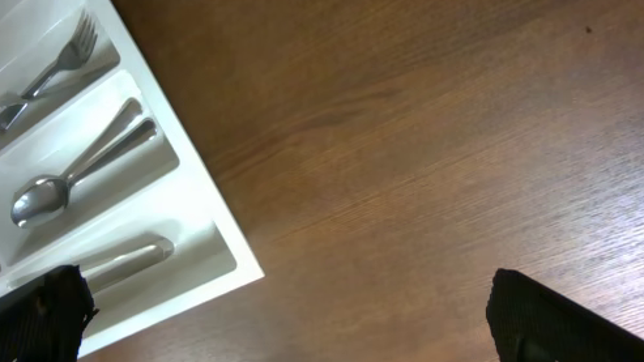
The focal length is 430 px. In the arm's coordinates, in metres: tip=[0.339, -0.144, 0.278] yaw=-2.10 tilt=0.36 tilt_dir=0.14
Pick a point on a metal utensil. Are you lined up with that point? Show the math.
Metal utensil: at (75, 54)
Where the gripper would land: (361, 126)
Gap right in the image ≈ -0.280 m
Gap up in the image ≈ 0.063 m
Image right, in the arm's axes = (cos(yaw), sin(yaw)) = (cos(-2.10), sin(-2.10)) = (-0.505, -0.863)
Image up, in the arm's axes = (-sin(yaw), cos(yaw)) = (0.863, -0.505)
Move = gap right × image right + gap up × image up = -0.280 × (-0.505, -0.863) + 0.063 × (0.863, -0.505) = (0.196, 0.210) m
Goal = tip + move = (0.339, -0.144) + (0.196, 0.210) = (0.535, 0.066) m
Length of the move = √(0.196² + 0.210²) = 0.287 m
Lined up (within 0.02 m)? 0.287 ≥ 0.02, so no
